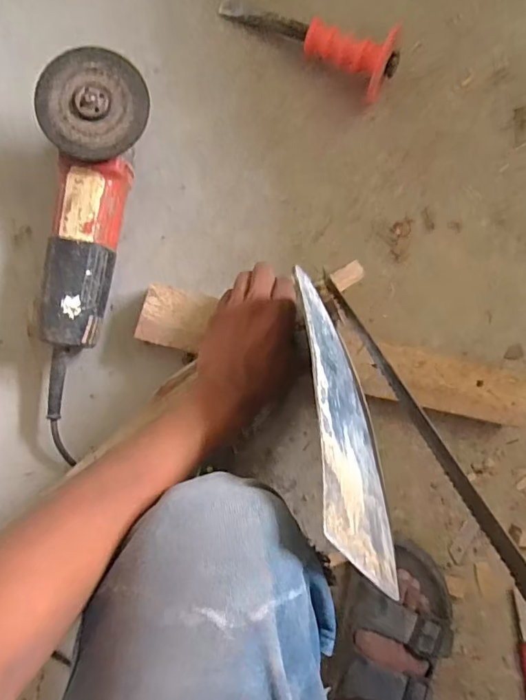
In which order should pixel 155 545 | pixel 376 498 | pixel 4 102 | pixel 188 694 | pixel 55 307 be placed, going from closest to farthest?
pixel 188 694 < pixel 155 545 < pixel 376 498 < pixel 55 307 < pixel 4 102

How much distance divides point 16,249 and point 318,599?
44.4 cm

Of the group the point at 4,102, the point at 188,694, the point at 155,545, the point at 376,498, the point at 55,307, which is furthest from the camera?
the point at 4,102

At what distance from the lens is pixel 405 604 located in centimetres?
49.8

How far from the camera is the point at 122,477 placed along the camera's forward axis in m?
0.319

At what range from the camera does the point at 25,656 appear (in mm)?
238

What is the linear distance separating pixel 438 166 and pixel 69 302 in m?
0.422

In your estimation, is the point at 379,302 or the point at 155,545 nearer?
the point at 155,545

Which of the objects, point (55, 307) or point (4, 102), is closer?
point (55, 307)

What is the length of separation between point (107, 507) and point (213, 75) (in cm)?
46.3

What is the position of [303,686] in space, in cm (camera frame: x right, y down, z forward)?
(2.2, 18.1, 26.6)

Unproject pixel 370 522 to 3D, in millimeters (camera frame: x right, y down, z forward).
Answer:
(69, 111, 318)

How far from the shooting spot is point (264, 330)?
0.427 meters

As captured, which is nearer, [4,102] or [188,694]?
[188,694]

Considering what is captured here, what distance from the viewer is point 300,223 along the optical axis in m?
0.544

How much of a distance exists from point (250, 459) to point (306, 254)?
23.0 centimetres

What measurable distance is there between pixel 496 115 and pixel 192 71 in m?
0.344

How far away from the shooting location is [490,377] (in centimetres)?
51.4

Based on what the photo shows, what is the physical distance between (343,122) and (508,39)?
0.216 metres

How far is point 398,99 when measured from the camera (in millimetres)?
550

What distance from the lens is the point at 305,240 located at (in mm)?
543

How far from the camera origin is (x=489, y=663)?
54.7 cm

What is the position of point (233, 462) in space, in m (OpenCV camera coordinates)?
(-0.031, 0.118, 0.521)
